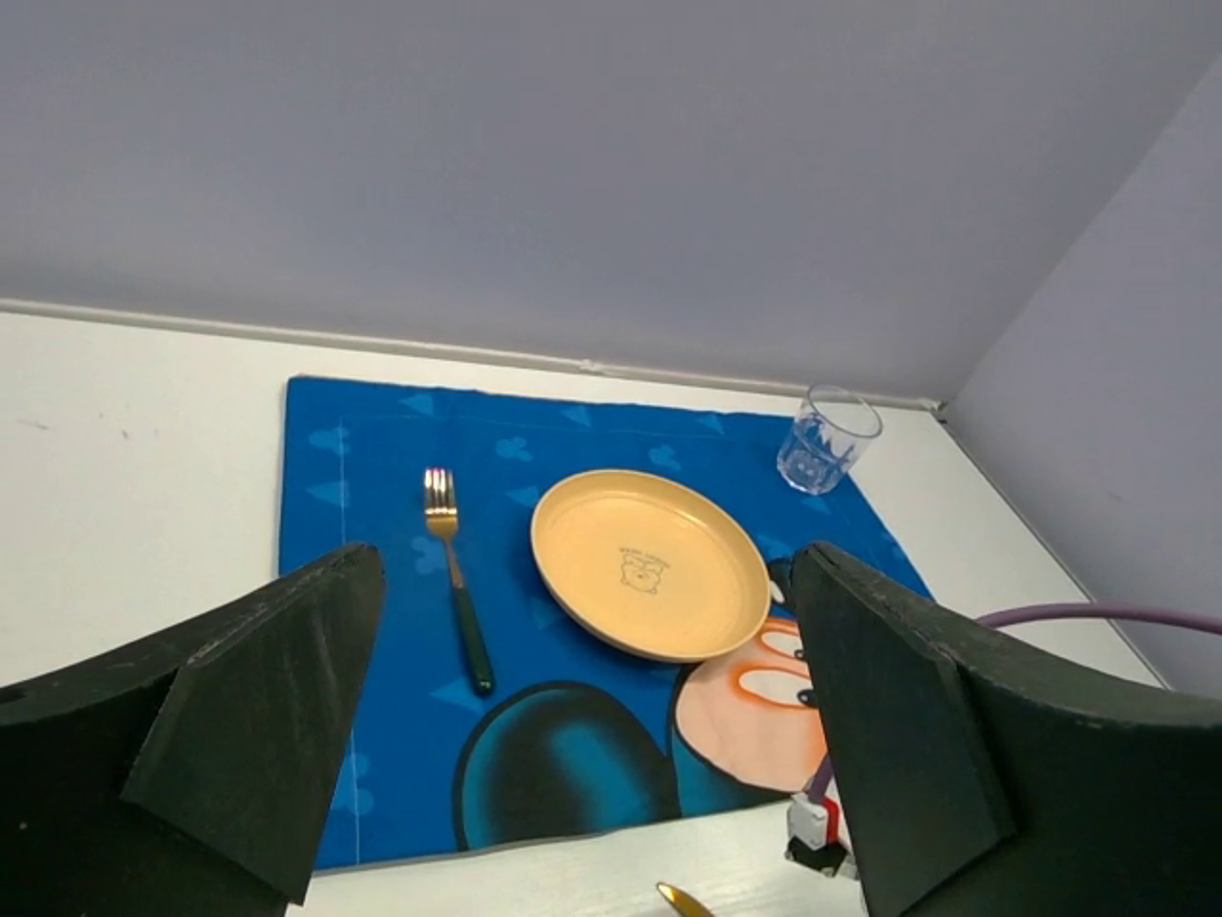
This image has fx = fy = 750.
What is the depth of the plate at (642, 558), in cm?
58.3
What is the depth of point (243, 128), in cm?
57.6
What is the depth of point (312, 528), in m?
0.53
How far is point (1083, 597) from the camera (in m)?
0.81
